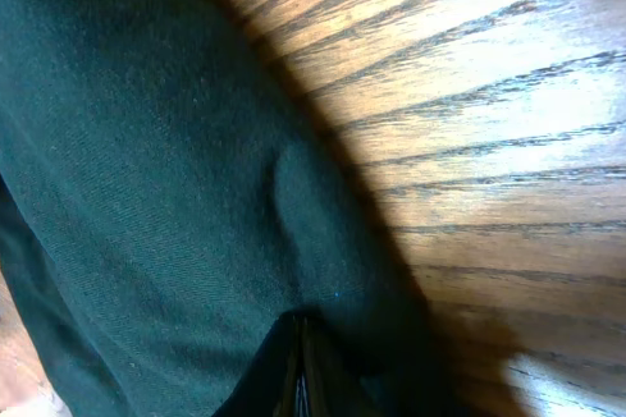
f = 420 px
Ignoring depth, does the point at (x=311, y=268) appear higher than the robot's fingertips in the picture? yes
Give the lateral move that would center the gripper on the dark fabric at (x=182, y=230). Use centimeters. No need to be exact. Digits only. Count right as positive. -3
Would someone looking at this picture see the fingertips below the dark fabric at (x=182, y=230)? yes
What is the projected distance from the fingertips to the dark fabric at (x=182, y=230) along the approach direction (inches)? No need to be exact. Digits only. 1
